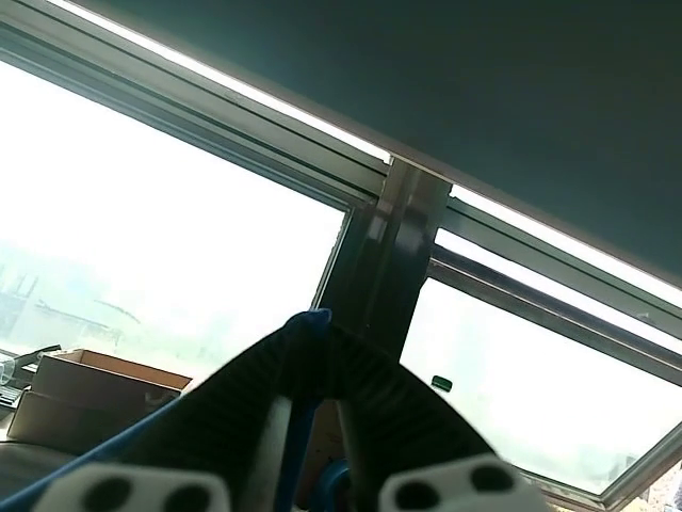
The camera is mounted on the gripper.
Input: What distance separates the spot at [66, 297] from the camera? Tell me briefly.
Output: I'd say 79.1 centimetres.
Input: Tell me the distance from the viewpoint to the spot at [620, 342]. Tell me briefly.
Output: 89.6 centimetres from the camera.
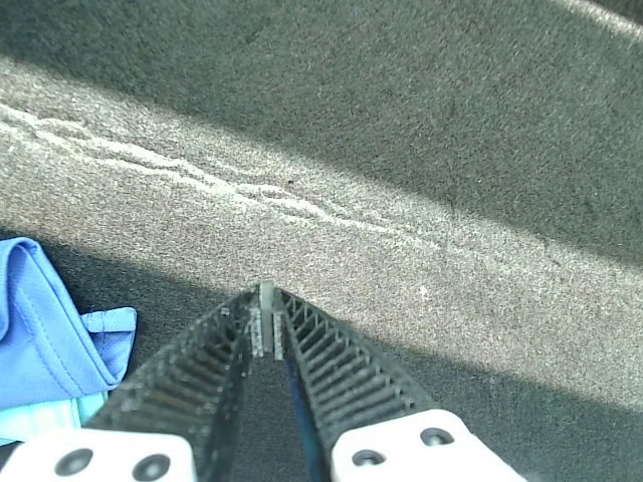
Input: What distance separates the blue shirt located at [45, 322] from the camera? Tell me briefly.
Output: I'd say 18.5 centimetres.
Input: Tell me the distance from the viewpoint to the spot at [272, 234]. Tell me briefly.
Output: 21.2 centimetres from the camera.
